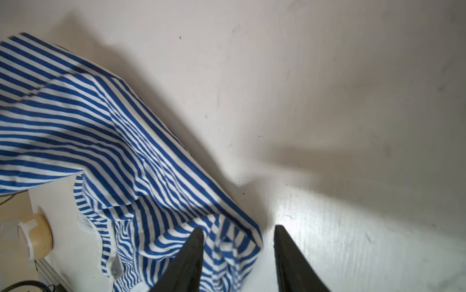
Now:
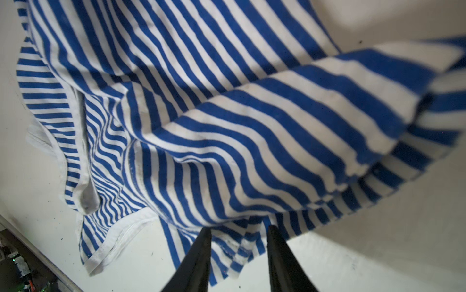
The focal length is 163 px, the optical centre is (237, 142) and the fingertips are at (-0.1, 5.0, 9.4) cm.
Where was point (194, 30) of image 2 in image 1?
[165, 181]
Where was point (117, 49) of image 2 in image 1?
[127, 188]
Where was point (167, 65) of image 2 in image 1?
[153, 196]
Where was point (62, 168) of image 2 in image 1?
[99, 245]
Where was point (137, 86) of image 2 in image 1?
[138, 213]
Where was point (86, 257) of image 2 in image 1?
out of view
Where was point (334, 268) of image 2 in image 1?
out of view
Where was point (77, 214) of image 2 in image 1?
[109, 278]
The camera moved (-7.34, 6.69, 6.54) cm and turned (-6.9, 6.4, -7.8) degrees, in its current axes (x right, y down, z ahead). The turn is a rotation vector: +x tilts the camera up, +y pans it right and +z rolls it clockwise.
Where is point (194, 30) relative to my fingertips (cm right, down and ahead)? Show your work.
Match in image 1: (165, 181)
Lens distortion: small, but non-square pixels can throw off triangulation
Estimated depth ~ 8.9 cm
Right of the camera ~ -2.4 cm
Down from the camera ~ -5.8 cm
From the fingertips = (right, down, depth) - fingertips = (-2.4, -5.8, 8.9) - (-0.1, 5.0, 9.4) = (-2.3, -10.8, -0.5) cm
Between the fingers? no
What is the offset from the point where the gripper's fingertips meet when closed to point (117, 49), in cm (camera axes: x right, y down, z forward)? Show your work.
Match in image 1: (127, 188)
Lens distortion: small, but non-square pixels can throw off triangulation
Estimated depth ~ 10.0 cm
Right of the camera ~ -7.4 cm
Down from the camera ~ -5.3 cm
From the fingertips = (right, down, depth) - fingertips = (-7.4, -5.3, 10.0) - (-0.1, 5.0, 9.4) = (-7.3, -10.3, 0.6) cm
Between the fingers? no
